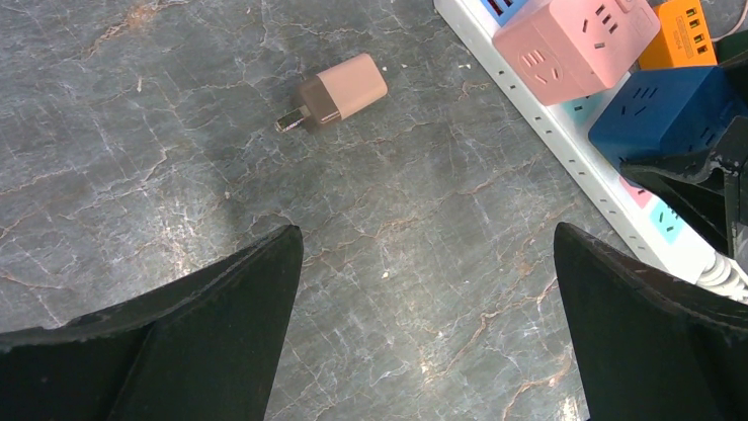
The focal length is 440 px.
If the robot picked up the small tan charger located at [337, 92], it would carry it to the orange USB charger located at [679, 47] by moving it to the right in the frame.
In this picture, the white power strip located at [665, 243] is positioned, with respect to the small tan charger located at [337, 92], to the right.
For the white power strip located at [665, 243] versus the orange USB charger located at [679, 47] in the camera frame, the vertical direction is down.
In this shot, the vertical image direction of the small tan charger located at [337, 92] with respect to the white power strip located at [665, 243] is up.
